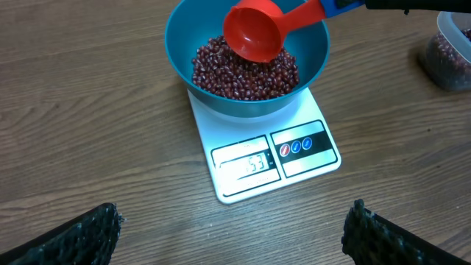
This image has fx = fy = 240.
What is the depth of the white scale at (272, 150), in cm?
29.2
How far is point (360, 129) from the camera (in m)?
0.317
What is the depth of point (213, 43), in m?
0.305
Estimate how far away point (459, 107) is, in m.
0.336
